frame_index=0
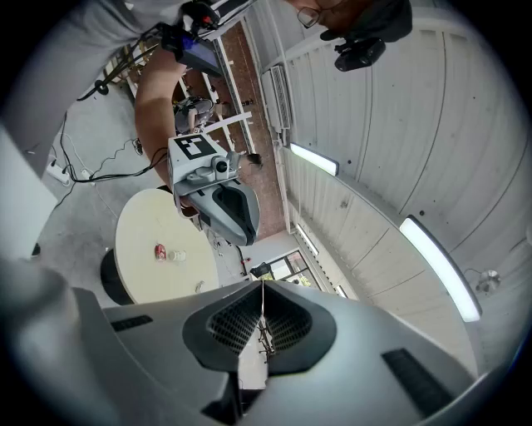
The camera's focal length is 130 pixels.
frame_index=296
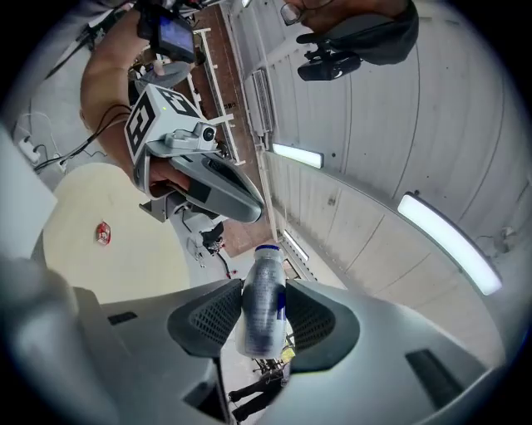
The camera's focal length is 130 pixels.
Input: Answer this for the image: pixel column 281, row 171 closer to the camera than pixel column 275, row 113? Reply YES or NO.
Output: NO
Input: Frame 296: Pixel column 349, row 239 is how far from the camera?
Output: 2.02 meters
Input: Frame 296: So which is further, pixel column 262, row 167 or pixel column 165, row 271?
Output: Pixel column 262, row 167
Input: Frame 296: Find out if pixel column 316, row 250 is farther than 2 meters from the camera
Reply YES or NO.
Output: YES
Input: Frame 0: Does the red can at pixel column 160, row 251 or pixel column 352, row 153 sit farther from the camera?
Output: Pixel column 352, row 153
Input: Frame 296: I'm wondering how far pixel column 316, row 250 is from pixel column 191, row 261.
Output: 3.16 meters
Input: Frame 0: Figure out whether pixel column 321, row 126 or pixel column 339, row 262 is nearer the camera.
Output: Pixel column 321, row 126
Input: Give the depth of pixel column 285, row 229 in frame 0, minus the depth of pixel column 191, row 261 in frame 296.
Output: 3.42 meters
